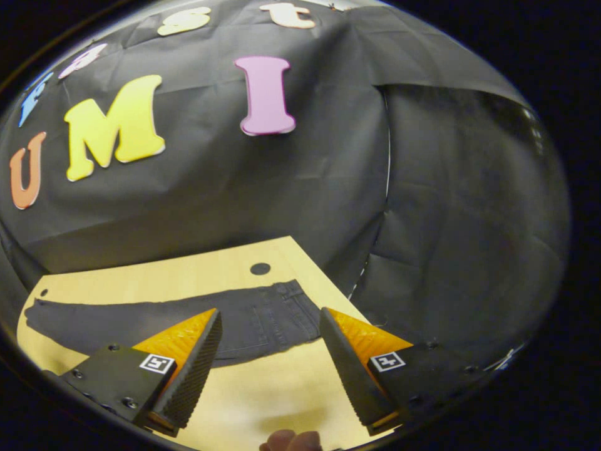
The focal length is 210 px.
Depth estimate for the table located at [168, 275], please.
451 mm
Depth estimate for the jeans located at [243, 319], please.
324 mm
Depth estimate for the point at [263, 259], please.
552 mm
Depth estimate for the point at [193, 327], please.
95 mm
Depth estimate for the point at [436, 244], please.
628 mm
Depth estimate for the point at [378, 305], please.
897 mm
